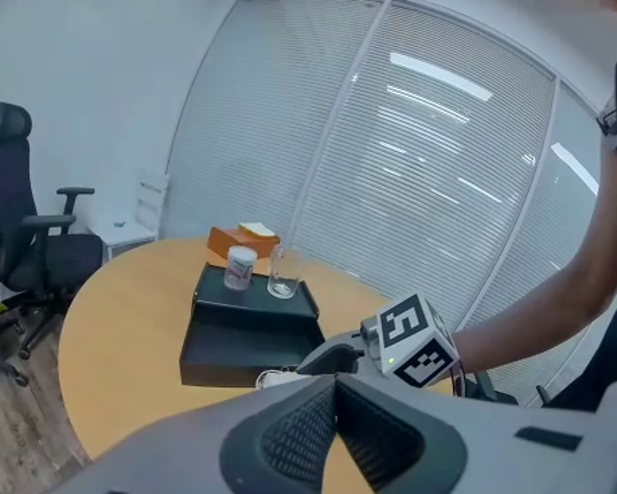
Range to point (211, 181)? Point (211, 181) has a depth from the camera of 120.1 cm.
How far back from the lens is point (239, 98)? Point (239, 98) is at a depth of 107.4 cm.
Tell me the distance from the viewpoint to point (151, 201). The z-distance from the camera to point (151, 201) is 133.5 cm.
In terms of depth, which comes first from the camera: point (248, 267) or point (221, 202)? Out of point (248, 267) and point (221, 202), closest to the camera is point (248, 267).
I want to know how far point (211, 181) is from point (278, 202). Straight-line distance, point (211, 181) to point (278, 202): 48.5 cm.
What's the as-the-crow-flies distance from point (248, 267) to point (151, 201)? The actual distance between point (248, 267) and point (151, 201) is close to 147.4 cm.
From where this photo was taken, how far away is point (449, 127)? Point (449, 127) lies at roughly 78.1 cm from the camera.
